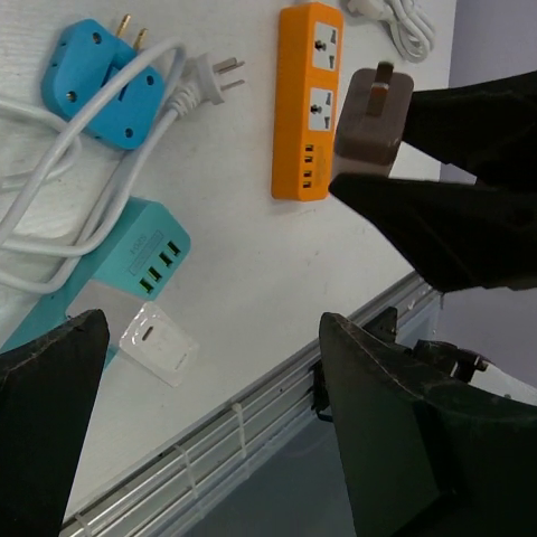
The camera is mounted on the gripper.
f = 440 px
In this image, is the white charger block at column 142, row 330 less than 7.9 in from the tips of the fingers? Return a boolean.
True
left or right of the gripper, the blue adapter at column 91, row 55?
The answer is left.
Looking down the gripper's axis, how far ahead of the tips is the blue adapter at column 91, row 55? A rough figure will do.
About 16 cm.
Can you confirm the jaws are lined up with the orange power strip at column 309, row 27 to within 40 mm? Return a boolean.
False
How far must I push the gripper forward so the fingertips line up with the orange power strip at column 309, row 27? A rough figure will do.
About 29 cm, forward only.
